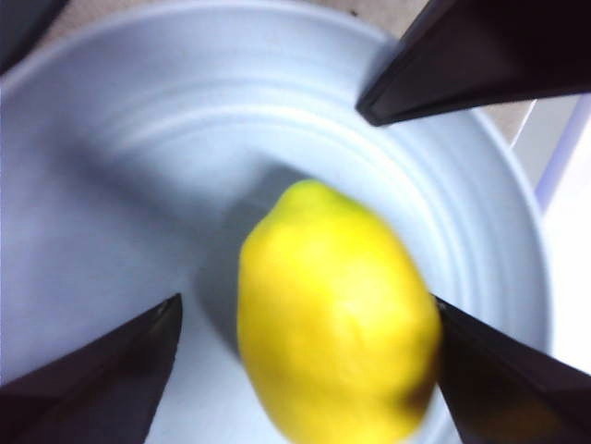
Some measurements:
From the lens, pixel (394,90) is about 0.146 m away.
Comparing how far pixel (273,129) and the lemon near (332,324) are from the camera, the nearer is the lemon near (332,324).
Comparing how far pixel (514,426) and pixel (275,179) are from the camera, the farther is pixel (275,179).
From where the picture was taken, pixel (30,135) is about 0.130 m away.
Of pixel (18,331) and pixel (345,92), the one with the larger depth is pixel (345,92).
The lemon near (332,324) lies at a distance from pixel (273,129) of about 0.094 m.
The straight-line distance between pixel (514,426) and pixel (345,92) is 0.129 m.
